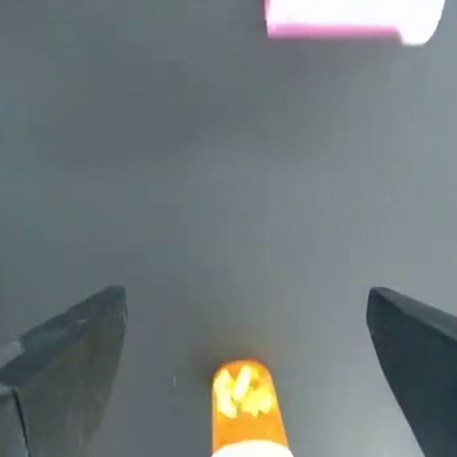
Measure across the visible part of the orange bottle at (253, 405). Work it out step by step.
Real span ~ 3.8 cm
Edges: (212, 407), (278, 404)
Span in the image = sqrt((278 - 212)**2 + (407 - 404)**2) = 66 px
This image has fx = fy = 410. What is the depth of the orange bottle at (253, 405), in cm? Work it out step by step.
Distance from the camera = focal length * real span / span in the image = 410 * 3.8 / 66 = 23.6 cm
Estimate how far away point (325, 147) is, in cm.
19.8
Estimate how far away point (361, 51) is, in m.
0.179
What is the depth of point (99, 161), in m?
0.199
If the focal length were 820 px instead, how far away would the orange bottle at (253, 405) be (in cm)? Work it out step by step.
Distance from the camera = focal length * real span / span in the image = 820 * 3.8 / 66 = 47.2 cm
